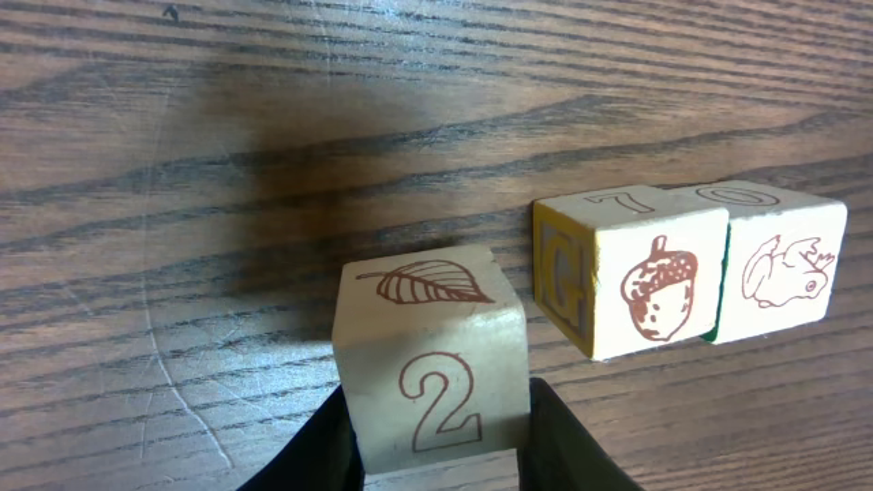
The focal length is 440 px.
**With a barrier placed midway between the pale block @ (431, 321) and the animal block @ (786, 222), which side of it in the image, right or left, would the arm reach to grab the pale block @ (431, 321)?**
left

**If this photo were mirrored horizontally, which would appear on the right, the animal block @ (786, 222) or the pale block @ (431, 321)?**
the pale block

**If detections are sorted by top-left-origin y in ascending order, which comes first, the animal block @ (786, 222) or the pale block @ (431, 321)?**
the animal block

